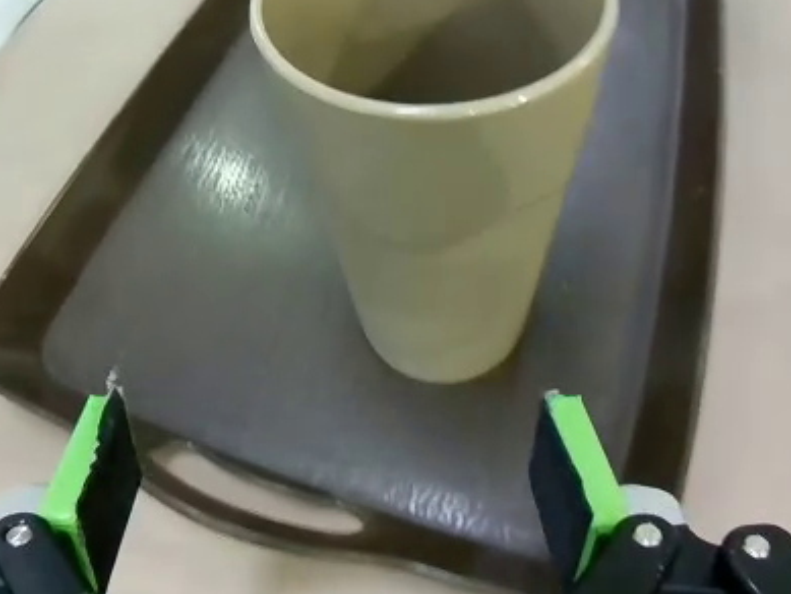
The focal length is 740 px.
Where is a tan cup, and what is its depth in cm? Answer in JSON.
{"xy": [434, 25], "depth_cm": 22.5}
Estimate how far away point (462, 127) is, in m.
0.145
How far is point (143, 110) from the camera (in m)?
0.375
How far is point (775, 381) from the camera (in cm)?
25.2
